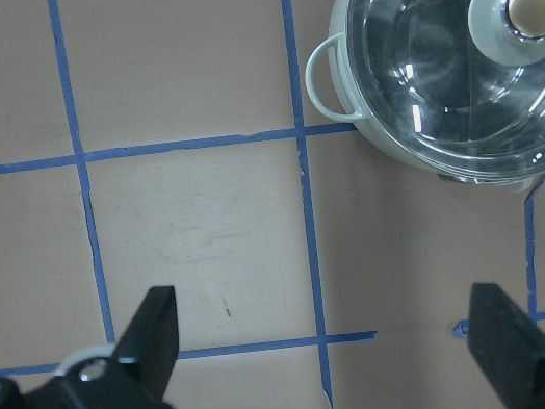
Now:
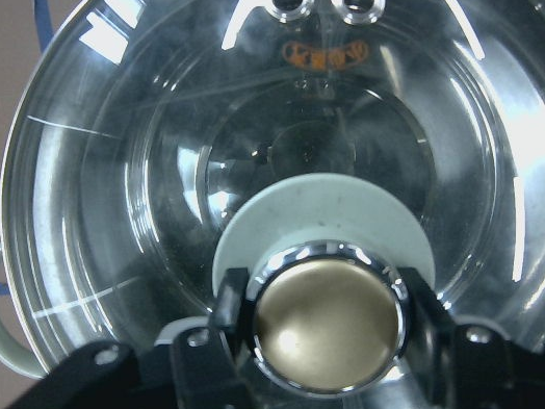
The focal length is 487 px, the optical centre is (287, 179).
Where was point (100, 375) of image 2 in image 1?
on the gripper
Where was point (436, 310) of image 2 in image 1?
on the gripper
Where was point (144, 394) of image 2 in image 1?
on the gripper
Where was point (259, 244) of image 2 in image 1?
out of view
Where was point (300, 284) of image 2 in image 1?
out of view
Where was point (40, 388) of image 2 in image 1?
on the gripper
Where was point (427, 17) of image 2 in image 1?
out of view
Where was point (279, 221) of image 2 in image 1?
out of view
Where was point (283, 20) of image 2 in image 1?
out of view
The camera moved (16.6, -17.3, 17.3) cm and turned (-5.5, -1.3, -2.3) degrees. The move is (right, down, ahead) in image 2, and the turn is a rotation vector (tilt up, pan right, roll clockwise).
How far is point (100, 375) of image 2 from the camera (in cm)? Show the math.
Match in image 1: it moves with the camera, so can't triangulate
Estimated depth ≈ 9.8 cm
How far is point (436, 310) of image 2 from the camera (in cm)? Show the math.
Match in image 1: it moves with the camera, so can't triangulate
Estimated depth ≈ 12.3 cm
